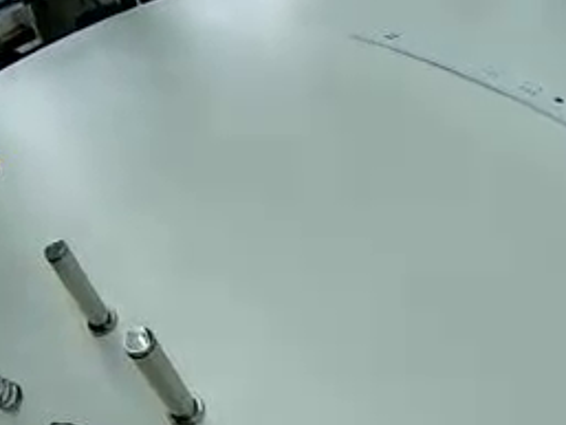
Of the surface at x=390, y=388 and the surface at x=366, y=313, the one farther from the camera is the surface at x=366, y=313.
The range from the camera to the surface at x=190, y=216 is 11.3 in.
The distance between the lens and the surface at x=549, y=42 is 18.9 in.
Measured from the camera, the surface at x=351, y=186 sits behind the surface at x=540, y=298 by 3.2 in.
